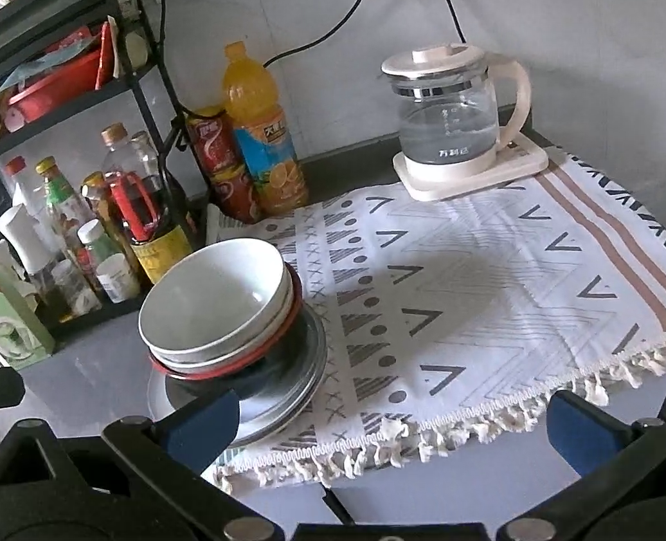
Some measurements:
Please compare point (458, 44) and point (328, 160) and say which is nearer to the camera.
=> point (458, 44)
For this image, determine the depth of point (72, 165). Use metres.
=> 0.721
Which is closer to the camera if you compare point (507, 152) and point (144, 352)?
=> point (144, 352)
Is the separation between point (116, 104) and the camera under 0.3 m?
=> No
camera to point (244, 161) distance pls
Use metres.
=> 0.737
